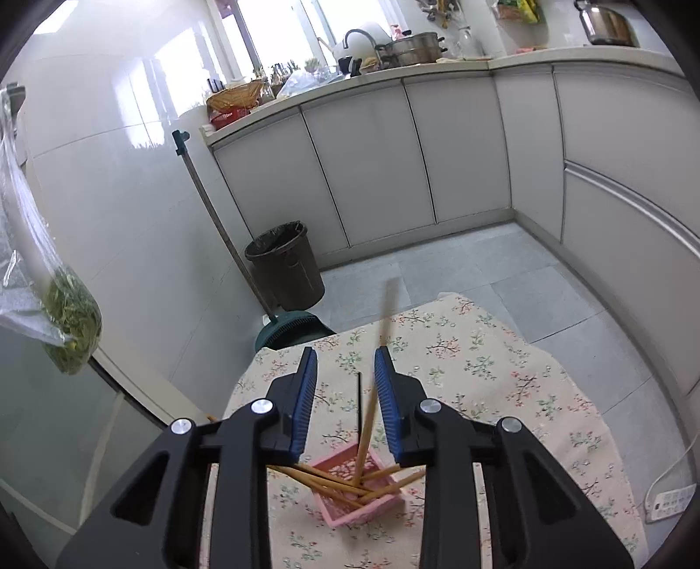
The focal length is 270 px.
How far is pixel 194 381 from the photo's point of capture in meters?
0.594

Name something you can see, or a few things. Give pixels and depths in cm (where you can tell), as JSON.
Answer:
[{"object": "pink perforated holder", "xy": [362, 494], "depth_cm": 22.4}, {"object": "power strip", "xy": [669, 503]}, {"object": "wooden chopstick", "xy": [372, 402]}, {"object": "mop pole", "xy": [223, 228]}]

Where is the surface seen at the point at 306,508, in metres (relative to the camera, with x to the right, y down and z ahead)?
(-0.052, 0.292, 0.270)

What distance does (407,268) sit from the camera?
1.090 metres

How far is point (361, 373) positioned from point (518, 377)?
0.249 m

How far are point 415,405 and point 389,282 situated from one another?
36.41 inches

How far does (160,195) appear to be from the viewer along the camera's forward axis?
0.604 metres

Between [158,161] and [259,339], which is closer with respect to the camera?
[158,161]

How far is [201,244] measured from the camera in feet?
2.522

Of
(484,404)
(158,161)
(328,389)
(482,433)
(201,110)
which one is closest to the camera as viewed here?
(482,433)

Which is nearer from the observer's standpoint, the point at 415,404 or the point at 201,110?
the point at 415,404

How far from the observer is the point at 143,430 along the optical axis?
306 millimetres

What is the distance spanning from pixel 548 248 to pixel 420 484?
3.496ft

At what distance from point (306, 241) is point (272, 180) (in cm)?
30.4

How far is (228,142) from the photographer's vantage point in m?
0.895

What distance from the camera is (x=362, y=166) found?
98.4 centimetres

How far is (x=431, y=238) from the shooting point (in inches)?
46.65

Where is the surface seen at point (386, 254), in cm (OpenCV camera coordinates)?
(18.8, -16.3, 122.7)
